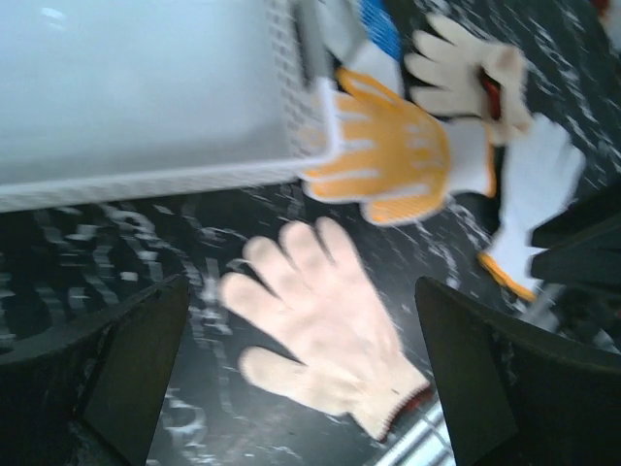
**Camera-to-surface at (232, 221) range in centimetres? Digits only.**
33.1

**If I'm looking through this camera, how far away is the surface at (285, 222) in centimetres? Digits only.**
34.6

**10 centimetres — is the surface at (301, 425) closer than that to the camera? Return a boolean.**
false

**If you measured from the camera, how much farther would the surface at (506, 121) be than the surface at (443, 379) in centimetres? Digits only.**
30.0

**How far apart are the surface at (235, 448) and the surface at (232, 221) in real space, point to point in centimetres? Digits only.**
18.8

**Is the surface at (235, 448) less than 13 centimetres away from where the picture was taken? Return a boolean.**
false

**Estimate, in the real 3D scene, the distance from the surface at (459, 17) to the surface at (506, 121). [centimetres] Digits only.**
14.0

